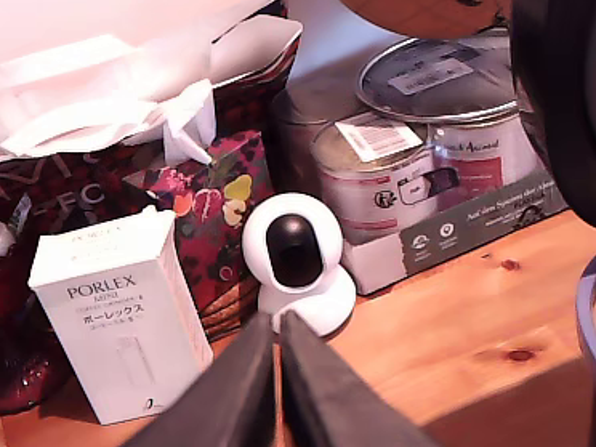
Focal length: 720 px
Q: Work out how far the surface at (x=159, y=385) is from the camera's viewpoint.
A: roughly 20.0 in
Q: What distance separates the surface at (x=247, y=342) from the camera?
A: roughly 4.6 in
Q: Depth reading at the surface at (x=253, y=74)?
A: roughly 19.8 in
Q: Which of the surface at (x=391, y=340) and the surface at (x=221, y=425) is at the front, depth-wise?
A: the surface at (x=221, y=425)
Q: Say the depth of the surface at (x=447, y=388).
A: roughly 19.4 in
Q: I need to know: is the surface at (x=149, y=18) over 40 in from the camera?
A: no
